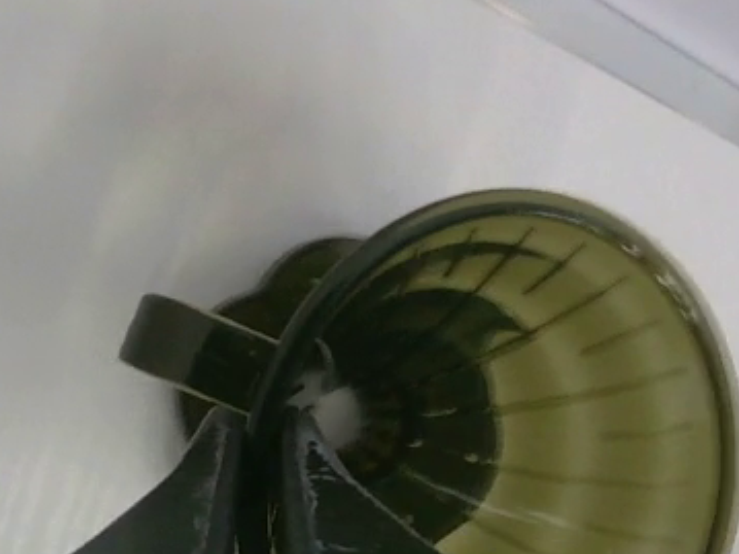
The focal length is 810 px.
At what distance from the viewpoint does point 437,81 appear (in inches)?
9.39

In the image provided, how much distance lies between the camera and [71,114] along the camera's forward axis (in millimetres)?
192

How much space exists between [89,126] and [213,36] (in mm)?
41

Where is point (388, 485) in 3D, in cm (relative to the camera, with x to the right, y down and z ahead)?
(0.4, 5.0, 19.4)

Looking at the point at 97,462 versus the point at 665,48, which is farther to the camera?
the point at 665,48

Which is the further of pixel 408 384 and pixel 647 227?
pixel 647 227

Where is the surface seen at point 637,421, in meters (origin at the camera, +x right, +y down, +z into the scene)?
(0.060, 0.033, 0.187)

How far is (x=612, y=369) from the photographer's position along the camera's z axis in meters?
0.186

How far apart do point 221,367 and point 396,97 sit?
0.400 ft

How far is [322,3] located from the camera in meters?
0.223

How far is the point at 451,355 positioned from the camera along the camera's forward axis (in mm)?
195

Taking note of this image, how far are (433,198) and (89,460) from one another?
11.9cm

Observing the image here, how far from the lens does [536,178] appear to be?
25.3 cm

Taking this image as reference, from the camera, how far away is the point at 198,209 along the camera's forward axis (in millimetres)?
205

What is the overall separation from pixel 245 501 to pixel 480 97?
166mm

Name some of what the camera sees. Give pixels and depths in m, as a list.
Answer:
- green dripper [544, 375]: 0.192 m

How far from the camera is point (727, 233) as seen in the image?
288 millimetres

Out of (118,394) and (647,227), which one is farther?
(647,227)
